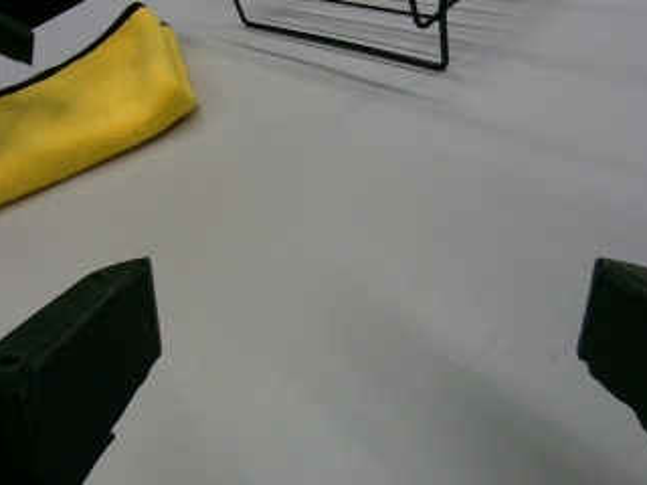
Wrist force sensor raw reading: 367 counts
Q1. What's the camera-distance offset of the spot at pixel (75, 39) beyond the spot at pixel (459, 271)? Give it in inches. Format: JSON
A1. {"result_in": 11.5}

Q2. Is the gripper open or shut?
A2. The gripper is open, with its two fingers spread wide apart.

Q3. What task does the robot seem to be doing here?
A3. Possibly tidying or handling tabletop items

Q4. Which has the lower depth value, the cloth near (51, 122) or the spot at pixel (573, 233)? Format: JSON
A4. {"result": "spot at pixel (573, 233)"}

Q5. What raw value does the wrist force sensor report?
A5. 367 counts

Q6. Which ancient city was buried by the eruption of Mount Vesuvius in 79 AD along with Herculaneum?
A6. Pompeii was buried by that eruption.

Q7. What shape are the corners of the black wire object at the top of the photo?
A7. The wire bends at its corners, which are slightly rounded.

